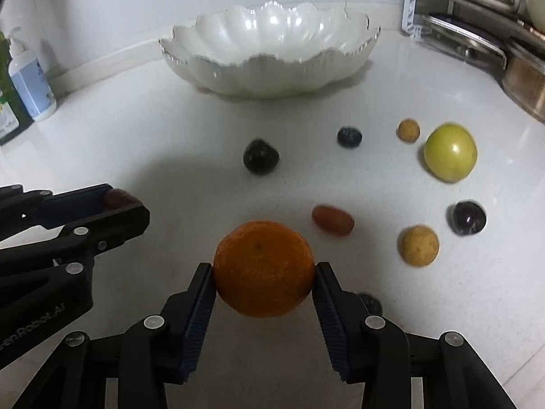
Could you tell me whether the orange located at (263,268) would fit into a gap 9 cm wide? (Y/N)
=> Y.
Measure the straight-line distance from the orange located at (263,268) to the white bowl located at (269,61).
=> About 19 cm.
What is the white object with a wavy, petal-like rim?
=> A bowl
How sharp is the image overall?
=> The image is somewhat soft and grainy, though the objects are still easy to make out.
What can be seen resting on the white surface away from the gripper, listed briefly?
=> A scalloped bowl, small round fruits, a bottle and metal cookware
